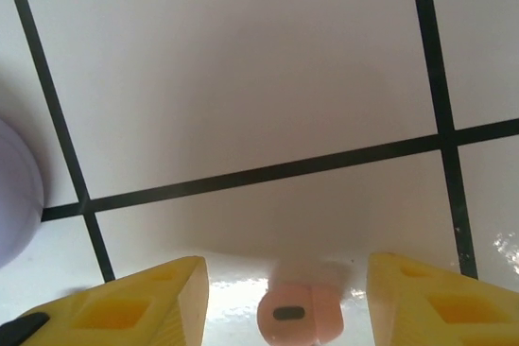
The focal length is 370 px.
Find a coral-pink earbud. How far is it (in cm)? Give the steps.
Pixel: (299, 316)
Edge pixels: (258, 321), (342, 321)
Size in the image = 342 - 258 = 84 px
True size ≈ 2.1 cm
Depth = focal length · true size / size in the image = 370 · 2.1 / 84 = 9.2 cm
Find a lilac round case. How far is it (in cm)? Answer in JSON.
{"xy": [8, 177], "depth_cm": 9.3}
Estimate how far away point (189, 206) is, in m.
0.10
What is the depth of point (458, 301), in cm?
7.0
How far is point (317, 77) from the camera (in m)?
0.09
